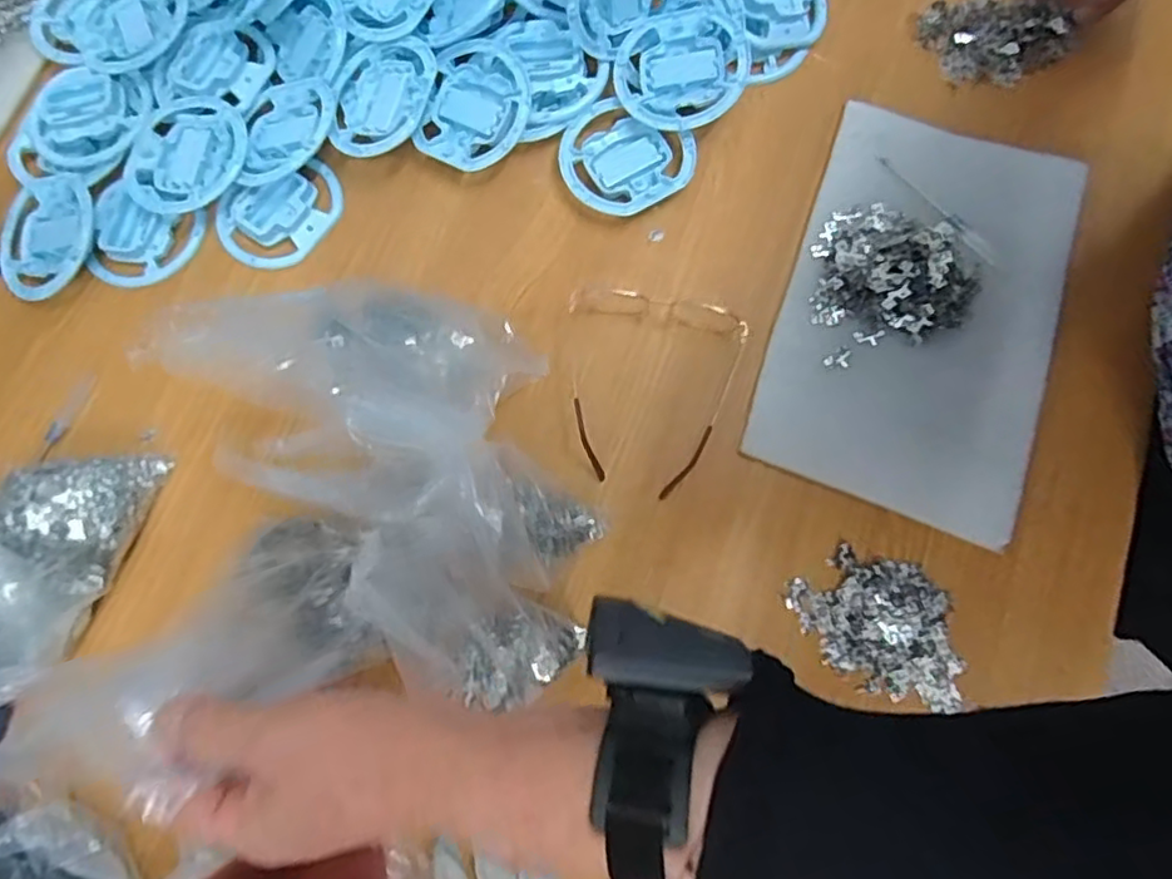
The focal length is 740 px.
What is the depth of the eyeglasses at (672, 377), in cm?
54.0
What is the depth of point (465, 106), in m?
0.596
